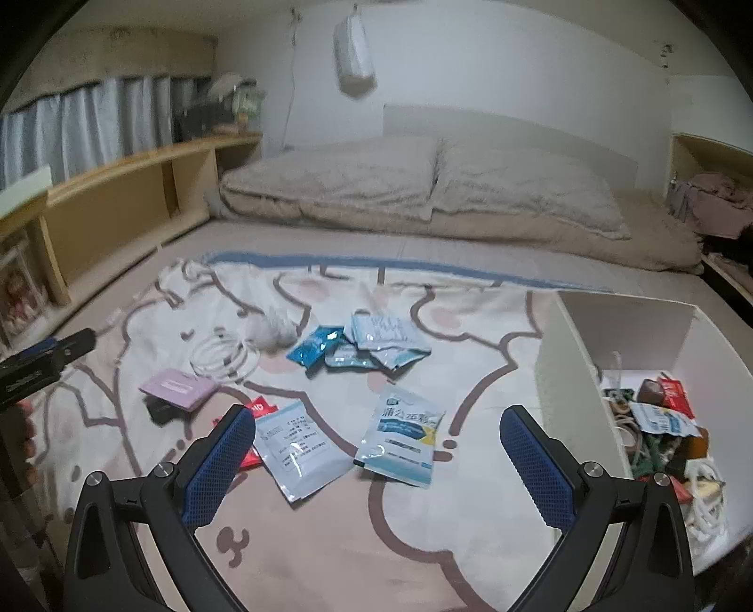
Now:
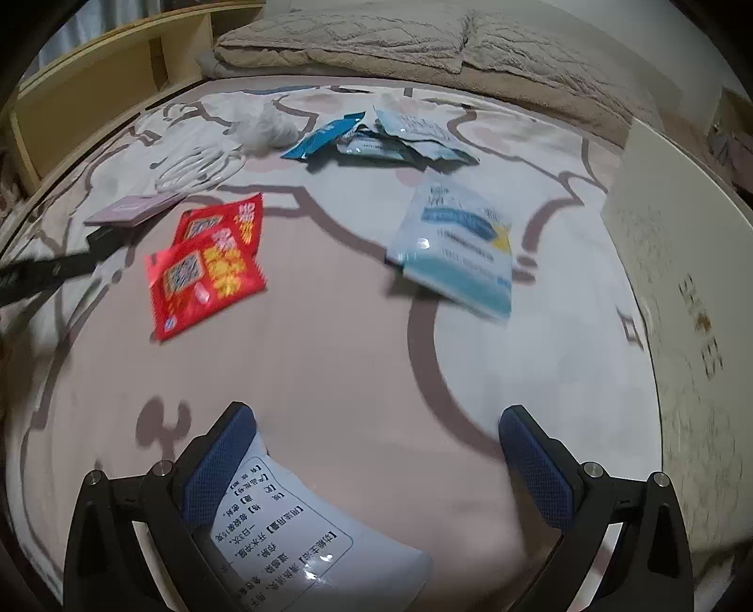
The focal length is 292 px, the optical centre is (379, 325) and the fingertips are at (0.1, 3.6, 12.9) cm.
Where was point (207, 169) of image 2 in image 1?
[231, 359]
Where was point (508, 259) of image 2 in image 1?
[431, 448]
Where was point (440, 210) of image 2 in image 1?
[389, 421]
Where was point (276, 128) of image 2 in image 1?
[281, 334]
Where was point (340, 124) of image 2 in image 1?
[326, 343]
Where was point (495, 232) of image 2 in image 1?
[424, 432]
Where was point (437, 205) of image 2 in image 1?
[388, 416]
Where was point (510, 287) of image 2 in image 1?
[431, 466]
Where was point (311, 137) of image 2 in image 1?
[307, 346]
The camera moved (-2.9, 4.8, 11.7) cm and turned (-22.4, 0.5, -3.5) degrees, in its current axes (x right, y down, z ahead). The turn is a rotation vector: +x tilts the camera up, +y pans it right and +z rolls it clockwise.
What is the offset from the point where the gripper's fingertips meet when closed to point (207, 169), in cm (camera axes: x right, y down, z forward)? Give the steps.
Match in image 1: (231, 359)
Lens distortion: too large to triangulate
Estimated depth ≈ 21.6 cm
Right of the camera ≈ -16.7 cm
Down from the camera ≈ -15.1 cm
From the fingertips = (right, down, depth) - fingertips = (-16.7, -15.1, 21.6) - (0.1, 3.6, 12.9) = (-16.8, -18.7, 8.7) cm
Is that point where the fingertips would close? no
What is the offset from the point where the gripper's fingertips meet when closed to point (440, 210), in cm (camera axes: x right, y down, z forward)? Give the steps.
Match in image 1: (389, 421)
Lens distortion: too large to triangulate
Estimated depth ≈ 14.7 cm
Right of the camera ≈ 3.3 cm
Down from the camera ≈ -6.2 cm
From the fingertips = (right, down, depth) - fingertips = (3.3, -6.2, 14.7) - (0.1, 3.6, 12.9) = (3.2, -9.8, 1.8) cm
Is that point where the fingertips would close? no
